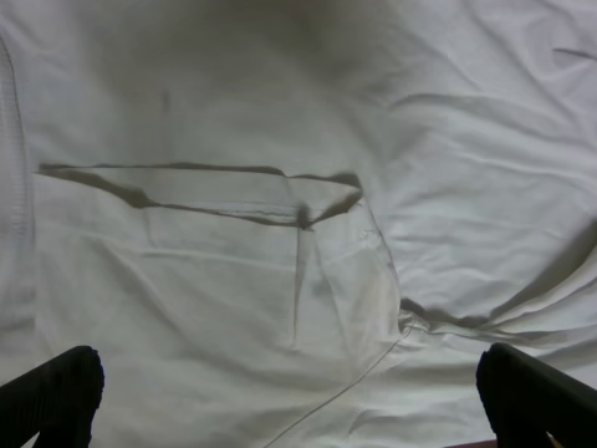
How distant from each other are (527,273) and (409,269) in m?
0.075

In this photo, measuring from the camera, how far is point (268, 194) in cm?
20.7

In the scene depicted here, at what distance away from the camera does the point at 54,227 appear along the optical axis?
18.6 cm

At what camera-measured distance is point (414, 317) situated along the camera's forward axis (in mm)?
235

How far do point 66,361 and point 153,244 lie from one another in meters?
0.119

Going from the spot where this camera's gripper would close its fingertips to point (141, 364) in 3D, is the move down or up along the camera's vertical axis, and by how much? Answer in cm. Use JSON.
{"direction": "down", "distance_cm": 3.8}

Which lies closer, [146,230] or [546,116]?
[146,230]

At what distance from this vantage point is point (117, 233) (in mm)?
192

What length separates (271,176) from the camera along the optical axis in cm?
20.6

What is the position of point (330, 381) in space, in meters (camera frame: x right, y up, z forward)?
(0.018, -0.090, 0.230)

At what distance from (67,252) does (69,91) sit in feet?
0.243

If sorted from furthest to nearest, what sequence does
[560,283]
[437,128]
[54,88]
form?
1. [560,283]
2. [437,128]
3. [54,88]

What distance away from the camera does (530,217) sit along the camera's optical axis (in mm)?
239

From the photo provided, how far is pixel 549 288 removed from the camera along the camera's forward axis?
246 mm

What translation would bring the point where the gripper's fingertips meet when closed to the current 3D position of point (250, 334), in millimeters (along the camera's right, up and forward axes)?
(-23, -25, 119)

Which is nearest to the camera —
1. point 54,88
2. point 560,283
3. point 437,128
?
point 54,88

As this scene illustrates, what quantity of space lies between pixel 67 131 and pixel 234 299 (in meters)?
0.112

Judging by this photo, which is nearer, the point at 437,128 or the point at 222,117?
the point at 222,117

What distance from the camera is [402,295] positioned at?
0.759 feet

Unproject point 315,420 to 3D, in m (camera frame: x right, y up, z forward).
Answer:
(0.010, -0.113, 0.232)

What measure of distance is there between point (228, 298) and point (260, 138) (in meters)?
0.083

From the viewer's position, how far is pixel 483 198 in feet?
0.763

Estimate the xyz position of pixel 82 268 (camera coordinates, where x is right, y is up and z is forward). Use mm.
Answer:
(-104, -21, 191)

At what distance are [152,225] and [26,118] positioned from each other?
0.237 feet

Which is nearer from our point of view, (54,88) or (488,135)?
(54,88)

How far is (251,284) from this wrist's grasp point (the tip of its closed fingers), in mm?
118

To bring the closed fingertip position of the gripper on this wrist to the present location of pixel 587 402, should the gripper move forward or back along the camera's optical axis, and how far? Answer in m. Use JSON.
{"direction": "back", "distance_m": 0.030}
